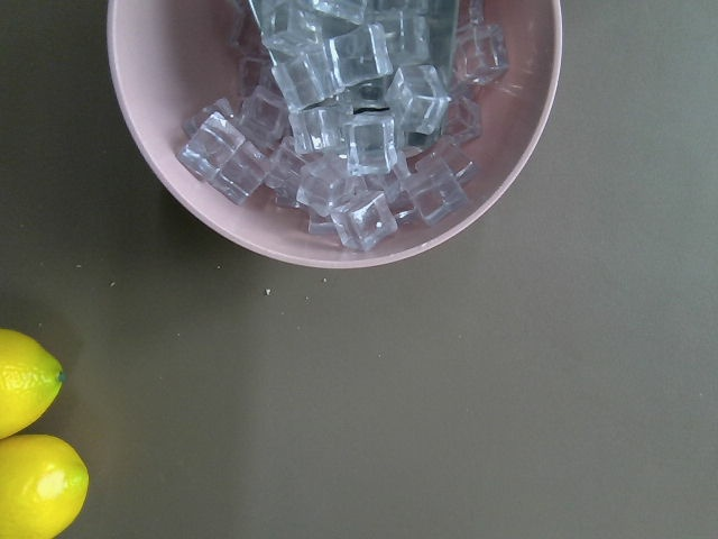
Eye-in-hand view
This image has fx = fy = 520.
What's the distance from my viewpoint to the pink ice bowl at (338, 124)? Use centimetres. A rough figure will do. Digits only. 24
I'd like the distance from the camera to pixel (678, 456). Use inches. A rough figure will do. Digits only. 14
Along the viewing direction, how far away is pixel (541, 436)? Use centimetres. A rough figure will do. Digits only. 36
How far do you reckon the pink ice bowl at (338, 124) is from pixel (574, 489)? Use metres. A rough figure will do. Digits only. 0.30
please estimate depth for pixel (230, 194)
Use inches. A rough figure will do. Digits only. 11
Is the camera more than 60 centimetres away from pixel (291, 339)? No.
